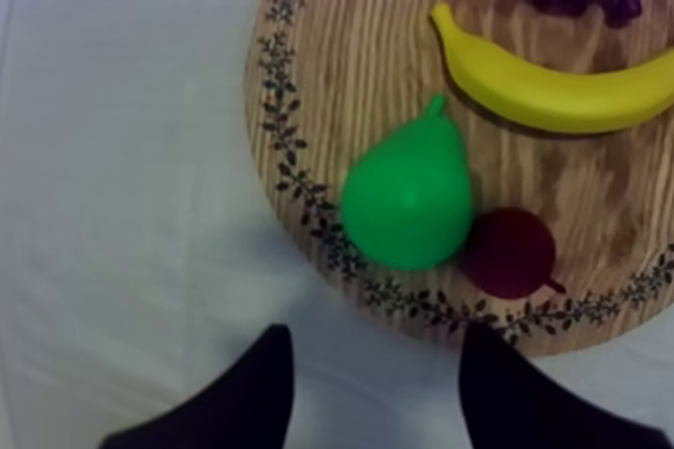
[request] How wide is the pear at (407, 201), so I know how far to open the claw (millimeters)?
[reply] Roughly 75 millimeters
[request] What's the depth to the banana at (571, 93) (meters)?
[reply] Roughly 0.241 meters
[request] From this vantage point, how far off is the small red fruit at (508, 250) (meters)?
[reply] Roughly 0.260 meters
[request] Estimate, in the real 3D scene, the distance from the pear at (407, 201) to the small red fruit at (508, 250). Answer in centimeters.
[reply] Roughly 6.1 centimeters
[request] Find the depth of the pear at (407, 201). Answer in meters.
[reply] Roughly 0.249 meters
